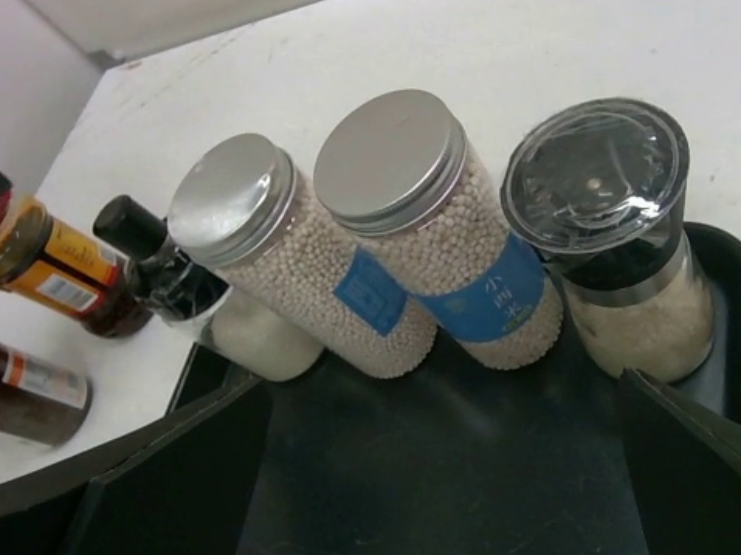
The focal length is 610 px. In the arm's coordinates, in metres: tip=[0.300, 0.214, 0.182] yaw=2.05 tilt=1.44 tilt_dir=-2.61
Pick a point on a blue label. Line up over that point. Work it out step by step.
Blue label: pixel (368, 290)
Spot straight below the gripper: (601, 522)
Offset right in the picture ≈ -0.081 m
Offset up in the picture ≈ 0.101 m
Picture right, in the arm's axes = (cos(yaw), sin(yaw)) = (cos(2.05), sin(2.05)) = (-0.461, 0.887)
Picture up, in the arm's axes = (-sin(yaw), cos(yaw)) = (-0.887, -0.461)
Move = offset right · picture right + offset up · picture up = -0.081 · (-0.461, 0.887) + 0.101 · (-0.887, -0.461) = (-0.052, -0.118) m
New position = tip + move = (0.300, 0.214) + (-0.052, -0.118) = (0.248, 0.096) m
Length of the move = √((-0.052)² + (-0.118)²) = 0.129 m
Lined up before the move (within 0.02 m)? 0.129 ≥ 0.02, so no
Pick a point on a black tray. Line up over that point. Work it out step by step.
Black tray: pixel (444, 526)
Spot straight below the gripper: (601, 522)
Offset right in the picture ≈ -0.077 m
Offset up in the picture ≈ 0.005 m
Picture right, in the arm's axes = (cos(yaw), sin(yaw)) = (cos(2.05), sin(2.05)) = (-0.461, 0.887)
Picture up, in the arm's axes = (-sin(yaw), cos(yaw)) = (-0.887, -0.461)
Move = offset right · picture right + offset up · picture up = -0.077 · (-0.461, 0.887) + 0.005 · (-0.887, -0.461) = (0.031, -0.071) m
New position = tip + move = (0.300, 0.214) + (0.031, -0.071) = (0.331, 0.143) m
Length of the move = √(0.031² + (-0.071)²) = 0.077 m
Lined up before the move (within 0.02 m)? 0.077 ≥ 0.02, so no
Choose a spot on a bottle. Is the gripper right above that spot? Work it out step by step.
Bottle: pixel (19, 248)
Spot straight below the gripper: (601, 522)
Offset right in the picture ≈ -0.326 m
Offset up in the picture ≈ 0.180 m
Picture right, in the arm's axes = (cos(yaw), sin(yaw)) = (cos(2.05), sin(2.05)) = (-0.461, 0.887)
Picture up, in the arm's axes = (-sin(yaw), cos(yaw)) = (-0.887, -0.461)
Move = offset right · picture right + offset up · picture up = -0.326 · (-0.461, 0.887) + 0.180 · (-0.887, -0.461) = (-0.009, -0.372) m
New position = tip + move = (0.300, 0.214) + (-0.009, -0.372) = (0.291, -0.158) m
Length of the move = √((-0.009)² + (-0.372)²) = 0.372 m
Lined up (within 0.02 m)? 0.372 ≥ 0.02, so no
